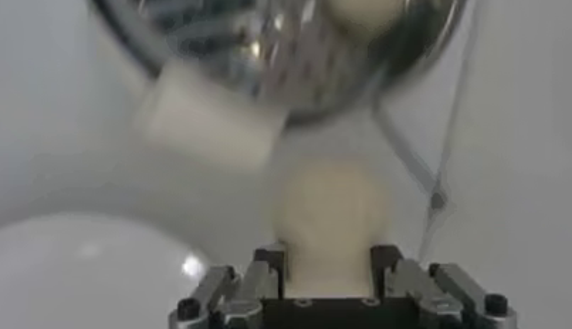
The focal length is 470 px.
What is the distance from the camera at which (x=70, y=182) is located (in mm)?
442

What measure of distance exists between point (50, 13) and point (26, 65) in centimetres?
5.5

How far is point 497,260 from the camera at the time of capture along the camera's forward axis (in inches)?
25.04

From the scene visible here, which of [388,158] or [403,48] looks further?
[388,158]

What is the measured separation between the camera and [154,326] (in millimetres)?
454

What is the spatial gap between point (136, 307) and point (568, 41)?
2.400 feet

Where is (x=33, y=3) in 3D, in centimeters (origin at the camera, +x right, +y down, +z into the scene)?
(-23.6, -15.1, 44.1)

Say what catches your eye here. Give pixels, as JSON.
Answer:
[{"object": "baozi", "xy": [331, 212]}]

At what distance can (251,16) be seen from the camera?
0.380m

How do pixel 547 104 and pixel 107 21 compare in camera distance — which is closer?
pixel 107 21

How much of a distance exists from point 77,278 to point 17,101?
6.63 inches

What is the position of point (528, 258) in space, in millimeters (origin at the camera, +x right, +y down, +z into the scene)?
(345, 134, 658)

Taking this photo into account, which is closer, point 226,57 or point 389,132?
point 226,57

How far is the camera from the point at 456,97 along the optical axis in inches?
24.89

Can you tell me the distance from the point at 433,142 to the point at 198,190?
12.44 inches

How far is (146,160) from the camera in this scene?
469 mm

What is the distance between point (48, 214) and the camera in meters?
0.432

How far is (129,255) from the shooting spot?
45.0cm
